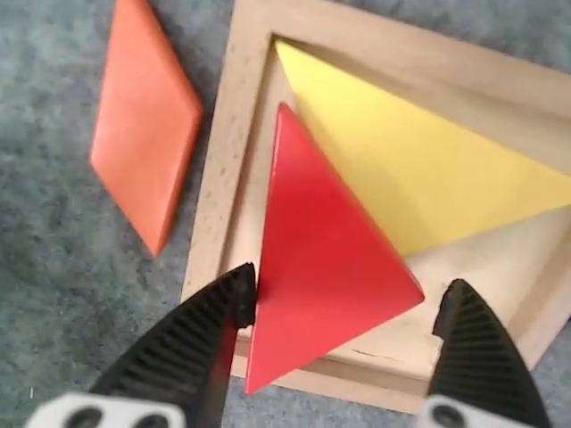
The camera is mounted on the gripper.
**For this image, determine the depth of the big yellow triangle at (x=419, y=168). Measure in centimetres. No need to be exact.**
11 cm

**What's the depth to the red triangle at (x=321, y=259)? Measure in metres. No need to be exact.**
0.11 m

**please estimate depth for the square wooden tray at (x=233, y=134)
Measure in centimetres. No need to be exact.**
11 cm

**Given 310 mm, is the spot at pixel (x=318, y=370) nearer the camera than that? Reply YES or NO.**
YES

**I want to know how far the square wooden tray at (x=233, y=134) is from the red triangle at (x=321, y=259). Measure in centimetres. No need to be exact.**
4 cm

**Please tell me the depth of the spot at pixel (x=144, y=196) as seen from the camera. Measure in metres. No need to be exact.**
0.12 m

